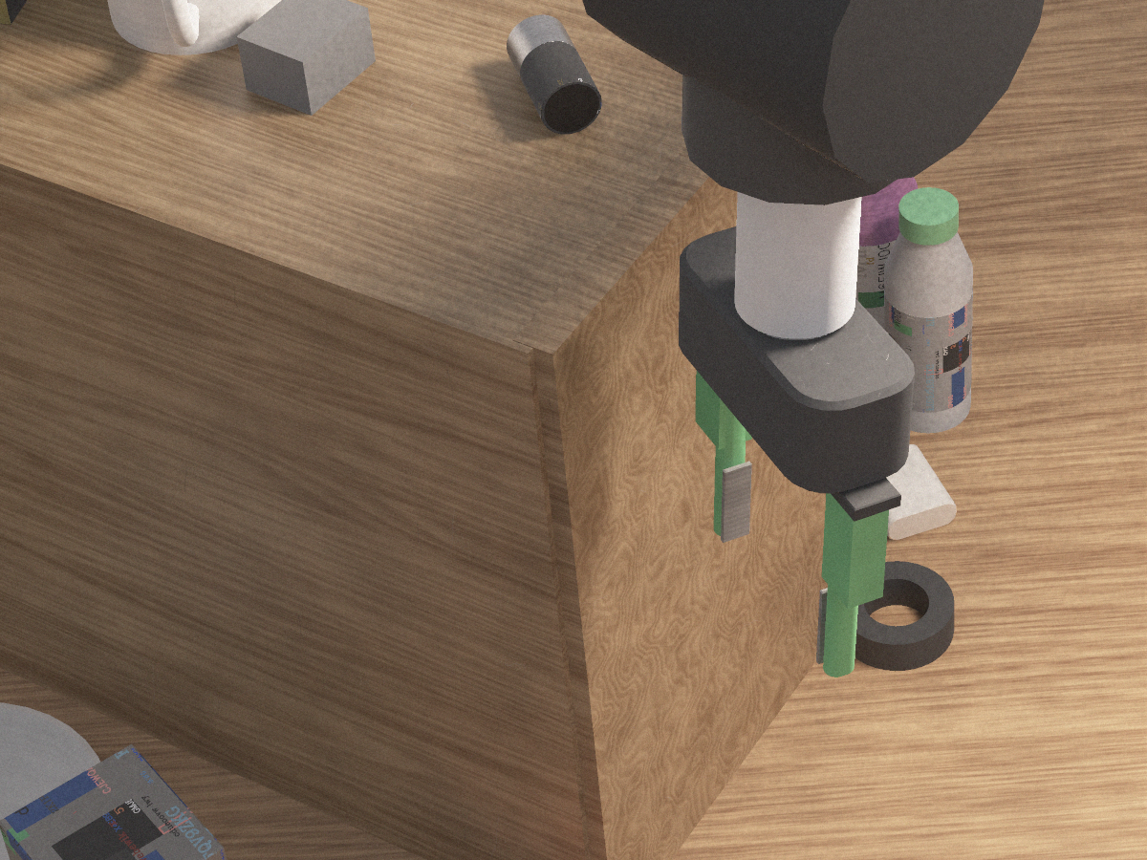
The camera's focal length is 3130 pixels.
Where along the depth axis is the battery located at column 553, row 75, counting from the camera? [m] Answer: 1.26 meters
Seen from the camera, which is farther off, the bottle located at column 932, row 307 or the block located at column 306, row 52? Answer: the bottle
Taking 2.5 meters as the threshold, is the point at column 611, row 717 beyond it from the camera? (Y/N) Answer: N
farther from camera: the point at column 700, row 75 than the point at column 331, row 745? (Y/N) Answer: N
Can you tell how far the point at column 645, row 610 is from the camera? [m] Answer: 1.33 meters
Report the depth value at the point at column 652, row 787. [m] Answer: 1.40 meters
